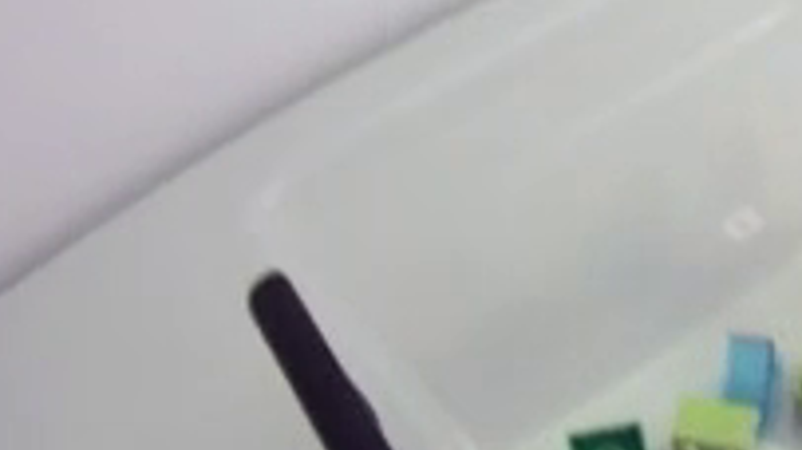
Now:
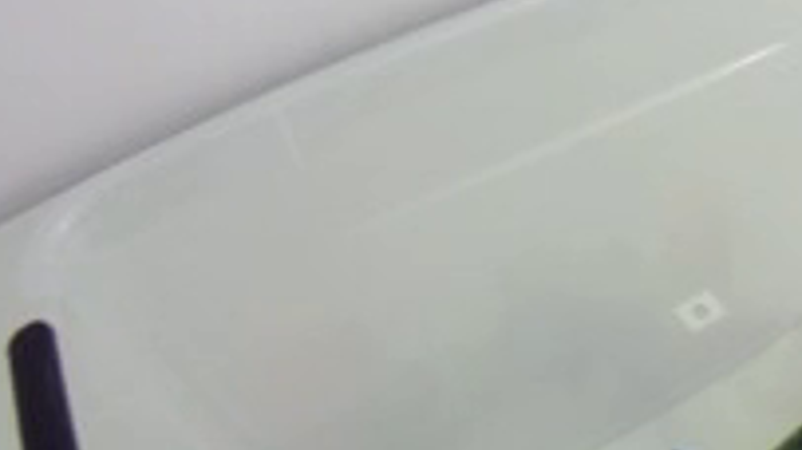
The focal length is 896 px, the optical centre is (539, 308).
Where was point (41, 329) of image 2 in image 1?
[275, 276]
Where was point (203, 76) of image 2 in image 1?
[281, 68]
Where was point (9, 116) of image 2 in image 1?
[112, 121]
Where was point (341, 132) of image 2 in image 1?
[470, 109]
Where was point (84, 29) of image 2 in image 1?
[174, 38]
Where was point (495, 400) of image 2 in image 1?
[591, 307]
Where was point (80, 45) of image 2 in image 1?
[171, 52]
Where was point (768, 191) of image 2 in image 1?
[788, 121]
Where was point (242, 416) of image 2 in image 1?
[402, 336]
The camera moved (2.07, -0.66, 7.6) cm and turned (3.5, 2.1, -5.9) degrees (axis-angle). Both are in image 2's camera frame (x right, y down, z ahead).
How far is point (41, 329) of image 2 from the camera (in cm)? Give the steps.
Same point in image 1: (275, 276)
Lens distortion: too large to triangulate
Depth by eye: about 15.2 cm
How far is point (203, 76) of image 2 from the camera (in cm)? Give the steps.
Same point in image 1: (281, 68)
Lens distortion: too large to triangulate
Depth by eye: about 48.4 cm
